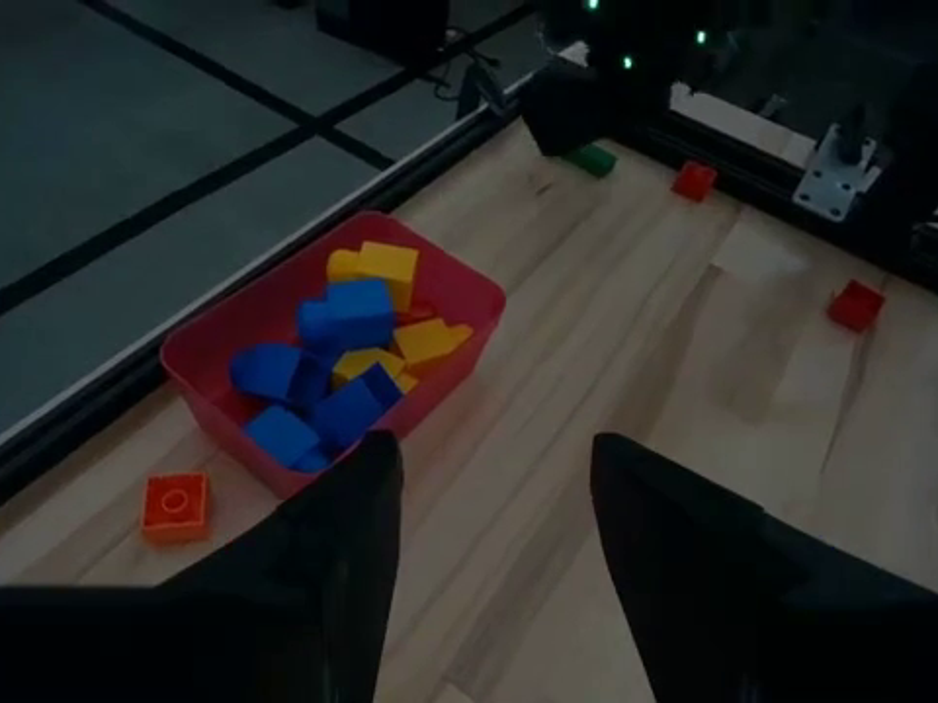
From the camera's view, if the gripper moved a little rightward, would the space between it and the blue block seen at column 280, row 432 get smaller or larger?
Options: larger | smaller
larger
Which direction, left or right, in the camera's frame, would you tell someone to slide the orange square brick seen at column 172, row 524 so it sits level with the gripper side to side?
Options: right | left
right
